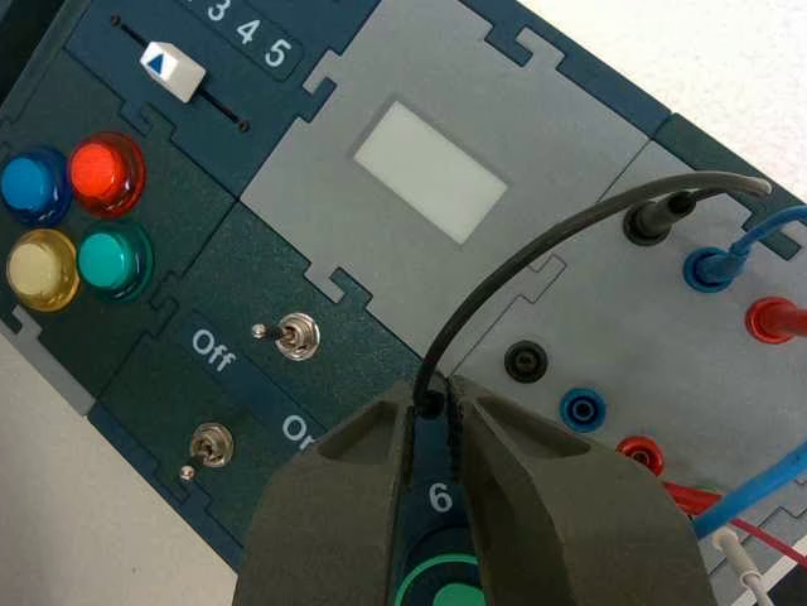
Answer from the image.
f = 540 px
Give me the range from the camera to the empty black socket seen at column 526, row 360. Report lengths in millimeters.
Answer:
173 mm.
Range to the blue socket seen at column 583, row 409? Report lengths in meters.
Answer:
0.170 m.
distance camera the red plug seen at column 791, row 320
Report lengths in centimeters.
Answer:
14.3 cm.
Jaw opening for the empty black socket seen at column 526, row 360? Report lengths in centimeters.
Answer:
1.3 cm.
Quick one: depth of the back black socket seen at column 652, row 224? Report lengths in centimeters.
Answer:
15.5 cm.
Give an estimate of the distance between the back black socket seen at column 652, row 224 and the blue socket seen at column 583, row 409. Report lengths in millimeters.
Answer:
61 mm.
